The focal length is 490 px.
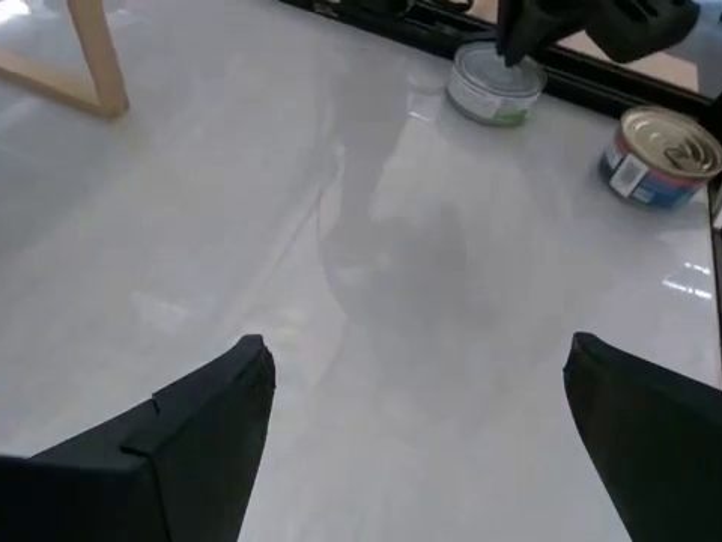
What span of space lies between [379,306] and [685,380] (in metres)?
0.230

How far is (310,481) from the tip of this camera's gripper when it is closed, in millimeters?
158

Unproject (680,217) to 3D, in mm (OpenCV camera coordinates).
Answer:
(265, -44, 395)

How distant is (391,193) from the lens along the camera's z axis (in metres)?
0.367

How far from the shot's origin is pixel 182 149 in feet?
1.197

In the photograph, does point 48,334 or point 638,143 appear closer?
point 48,334

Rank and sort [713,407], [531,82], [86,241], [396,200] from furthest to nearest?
1. [531,82]
2. [396,200]
3. [86,241]
4. [713,407]

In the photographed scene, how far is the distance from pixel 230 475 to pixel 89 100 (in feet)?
1.267

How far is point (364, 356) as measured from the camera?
283 millimetres

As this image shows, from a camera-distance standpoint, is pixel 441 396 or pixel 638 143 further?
pixel 638 143

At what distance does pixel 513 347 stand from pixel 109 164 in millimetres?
301

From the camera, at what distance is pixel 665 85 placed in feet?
1.561

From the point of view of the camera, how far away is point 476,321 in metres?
0.307

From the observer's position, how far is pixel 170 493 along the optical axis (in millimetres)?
63

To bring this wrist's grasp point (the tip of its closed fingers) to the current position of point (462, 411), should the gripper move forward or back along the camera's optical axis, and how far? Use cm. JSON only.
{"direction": "forward", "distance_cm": 16.0}

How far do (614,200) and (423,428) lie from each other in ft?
0.868

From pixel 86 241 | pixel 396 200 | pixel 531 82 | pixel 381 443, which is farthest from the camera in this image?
pixel 531 82

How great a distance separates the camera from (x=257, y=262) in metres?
0.313

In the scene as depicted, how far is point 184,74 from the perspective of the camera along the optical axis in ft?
1.380

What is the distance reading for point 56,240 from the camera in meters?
0.303

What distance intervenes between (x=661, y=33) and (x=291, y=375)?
0.265 m

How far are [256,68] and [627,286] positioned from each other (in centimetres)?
35.9

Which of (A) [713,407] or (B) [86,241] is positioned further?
(B) [86,241]

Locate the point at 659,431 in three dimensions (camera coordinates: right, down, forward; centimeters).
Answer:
(4.6, 2.5, 7.3)

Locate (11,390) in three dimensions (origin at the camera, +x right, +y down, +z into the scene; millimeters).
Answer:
(-175, 60, 245)

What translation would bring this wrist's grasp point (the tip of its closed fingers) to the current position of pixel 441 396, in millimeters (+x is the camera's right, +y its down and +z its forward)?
(33, 51, 165)

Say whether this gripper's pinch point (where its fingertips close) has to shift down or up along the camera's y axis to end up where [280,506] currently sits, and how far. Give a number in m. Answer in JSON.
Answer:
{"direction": "down", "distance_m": 0.091}
